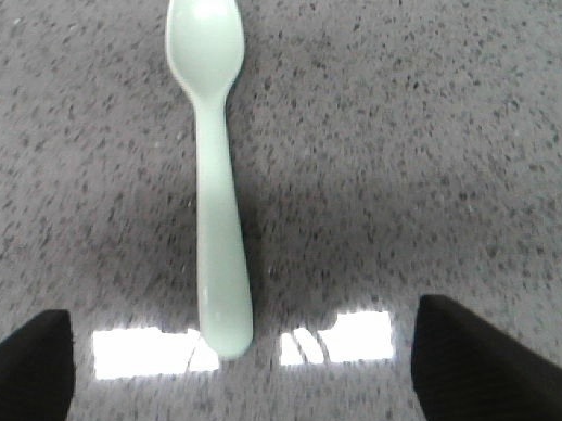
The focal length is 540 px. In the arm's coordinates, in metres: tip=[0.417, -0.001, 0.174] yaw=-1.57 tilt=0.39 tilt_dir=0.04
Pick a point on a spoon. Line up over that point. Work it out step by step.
Spoon: pixel (215, 215)
Going straight down, the gripper lands at: (240, 278)
Offset right in the picture ≈ -0.010 m
Offset up in the picture ≈ 0.025 m
Picture right, in the arm's axes = (cos(yaw), sin(yaw)) = (cos(-1.57), sin(-1.57)) = (0.001, -1.000)
Picture up, in the arm's axes = (-sin(yaw), cos(yaw)) = (1.000, 0.001)
Move = offset right × picture right + offset up × picture up = -0.010 × (0.001, -1.000) + 0.025 × (1.000, 0.001) = (0.025, 0.010) m
Goal = tip + move = (0.417, -0.001) + (0.025, 0.010) = (0.442, 0.009) m
Length of the move = √(0.025² + 0.010²) = 0.027 m
Lined up already (within 0.02 m)? 0.027 ≥ 0.02, so no
